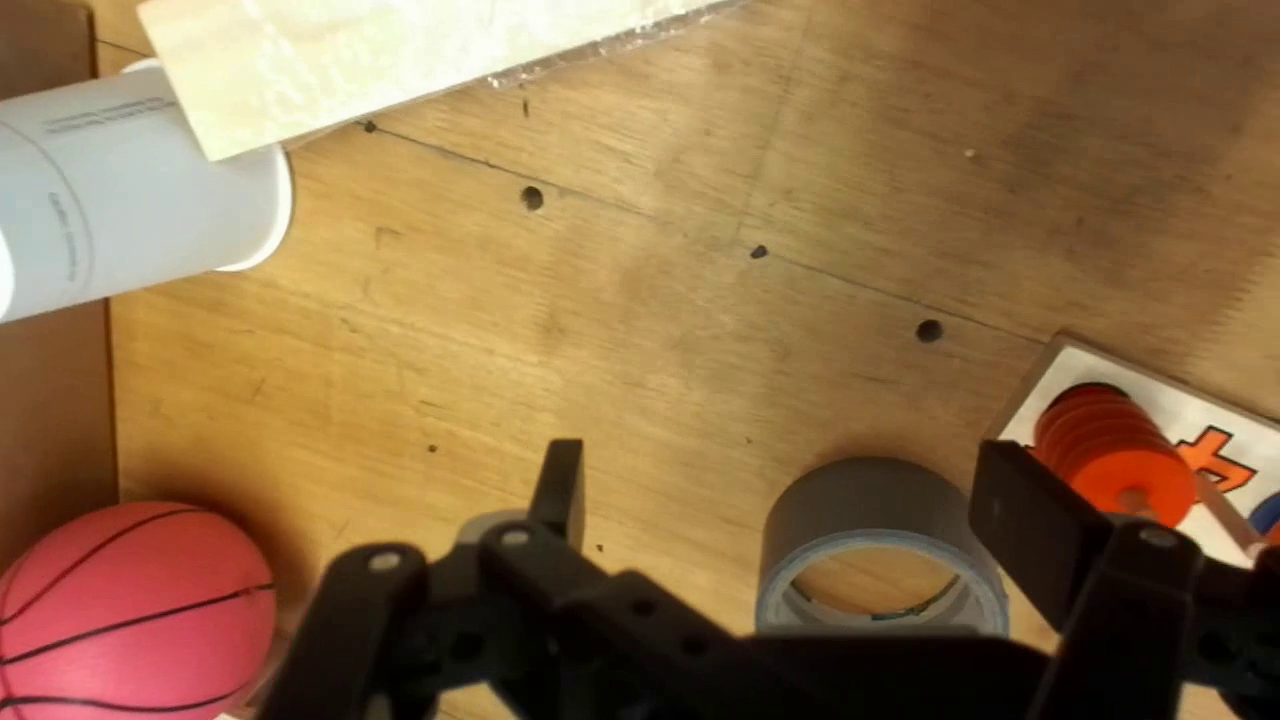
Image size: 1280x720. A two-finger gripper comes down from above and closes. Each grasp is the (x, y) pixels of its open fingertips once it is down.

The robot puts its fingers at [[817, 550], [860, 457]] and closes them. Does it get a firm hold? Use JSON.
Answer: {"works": false, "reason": "slips"}

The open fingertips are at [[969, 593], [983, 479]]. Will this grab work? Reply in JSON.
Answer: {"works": false, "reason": "blocked"}

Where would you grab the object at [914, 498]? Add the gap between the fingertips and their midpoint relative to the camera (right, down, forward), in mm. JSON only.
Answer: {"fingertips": [[769, 496], [1009, 533]], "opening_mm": 90, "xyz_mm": [95, 59, 285]}

